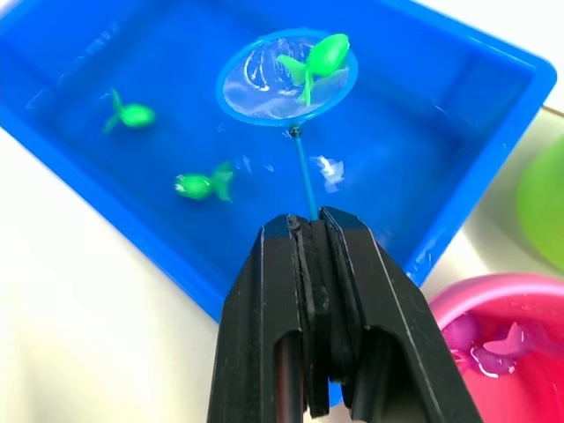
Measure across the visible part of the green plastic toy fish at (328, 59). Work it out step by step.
Actual size ≈ 3.5 cm
Edges: (293, 81), (348, 48)
Apparent size = √((348 − 293)² + (81 − 48)²) = 64 px
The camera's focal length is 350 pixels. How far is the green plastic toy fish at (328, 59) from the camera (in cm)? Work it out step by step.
Depth = focal length × actual size / apparent size = 350 × 3.5 / 64 = 19.1 cm
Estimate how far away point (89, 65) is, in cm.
27.4
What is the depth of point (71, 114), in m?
0.272
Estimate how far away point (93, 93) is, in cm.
27.8
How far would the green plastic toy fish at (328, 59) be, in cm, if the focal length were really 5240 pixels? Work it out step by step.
Depth = focal length × actual size / apparent size = 5240 × 3.5 / 64 = 286.6 cm
